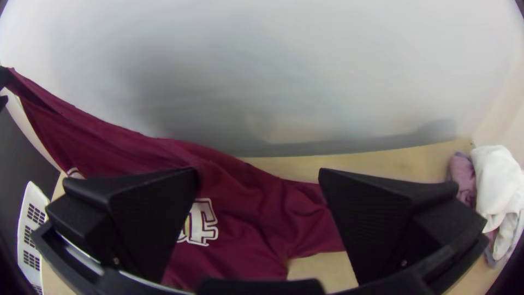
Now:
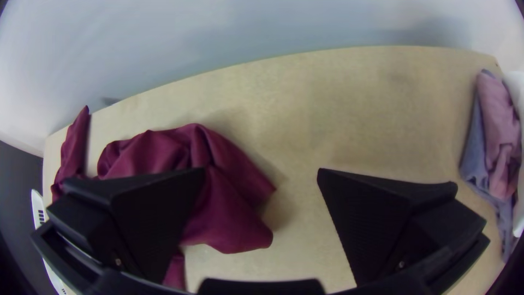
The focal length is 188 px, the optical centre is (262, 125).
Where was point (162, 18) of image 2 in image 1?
[283, 113]
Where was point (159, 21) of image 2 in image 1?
[279, 113]
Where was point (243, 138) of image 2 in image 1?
hidden
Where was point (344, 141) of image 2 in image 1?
hidden
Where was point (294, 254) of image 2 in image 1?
hidden
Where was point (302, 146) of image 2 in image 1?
hidden
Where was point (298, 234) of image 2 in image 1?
hidden
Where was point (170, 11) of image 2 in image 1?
[290, 110]
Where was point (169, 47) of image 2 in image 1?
[274, 131]
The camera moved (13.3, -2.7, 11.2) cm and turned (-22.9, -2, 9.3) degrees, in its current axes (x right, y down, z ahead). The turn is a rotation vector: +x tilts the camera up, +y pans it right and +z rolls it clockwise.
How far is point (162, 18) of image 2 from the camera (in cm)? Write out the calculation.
Match in image 1: (283, 113)
Lens distortion: too large to triangulate
Depth by eye ≈ 15.1 cm
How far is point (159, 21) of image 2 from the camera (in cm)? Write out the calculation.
Match in image 1: (279, 113)
Lens distortion: too large to triangulate
Depth by eye ≈ 15.2 cm
